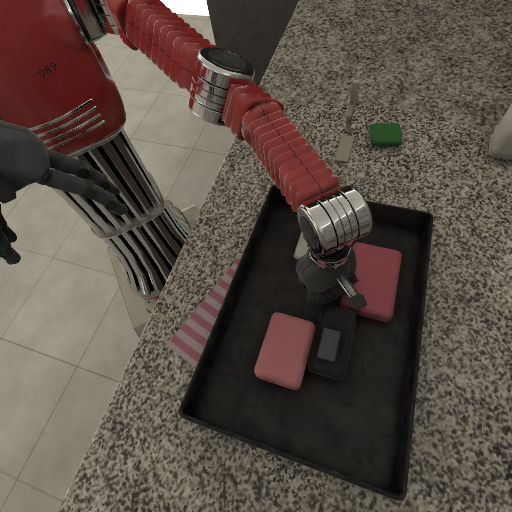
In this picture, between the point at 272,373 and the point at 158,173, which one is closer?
the point at 272,373

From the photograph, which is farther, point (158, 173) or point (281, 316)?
point (158, 173)

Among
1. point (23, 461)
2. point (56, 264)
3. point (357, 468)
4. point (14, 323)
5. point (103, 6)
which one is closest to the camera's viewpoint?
point (357, 468)

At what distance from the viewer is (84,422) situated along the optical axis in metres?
1.436

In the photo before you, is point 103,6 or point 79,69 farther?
point 79,69

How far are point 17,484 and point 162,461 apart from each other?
122.0cm

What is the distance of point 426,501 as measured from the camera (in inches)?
20.78

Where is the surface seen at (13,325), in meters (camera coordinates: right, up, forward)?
(-1.188, -0.340, 1.683)

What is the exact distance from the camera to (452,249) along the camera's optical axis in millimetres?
716

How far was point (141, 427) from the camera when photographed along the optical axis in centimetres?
62.1

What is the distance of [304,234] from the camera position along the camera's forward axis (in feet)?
1.489

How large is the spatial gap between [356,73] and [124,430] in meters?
1.074

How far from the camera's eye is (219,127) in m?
2.176

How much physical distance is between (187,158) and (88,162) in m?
1.230

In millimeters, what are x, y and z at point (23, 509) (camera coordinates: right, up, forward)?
(-888, -969, 1313)

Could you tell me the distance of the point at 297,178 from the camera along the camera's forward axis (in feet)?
1.466

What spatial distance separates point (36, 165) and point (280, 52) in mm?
972

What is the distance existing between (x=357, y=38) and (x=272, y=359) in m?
1.038

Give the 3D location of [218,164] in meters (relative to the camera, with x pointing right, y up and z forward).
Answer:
(-0.221, 0.540, 2.030)

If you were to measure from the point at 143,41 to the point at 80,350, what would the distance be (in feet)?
4.576

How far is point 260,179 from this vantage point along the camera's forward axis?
0.860m

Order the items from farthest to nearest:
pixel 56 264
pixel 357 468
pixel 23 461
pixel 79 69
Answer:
pixel 56 264 → pixel 23 461 → pixel 79 69 → pixel 357 468

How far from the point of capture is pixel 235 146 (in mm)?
922
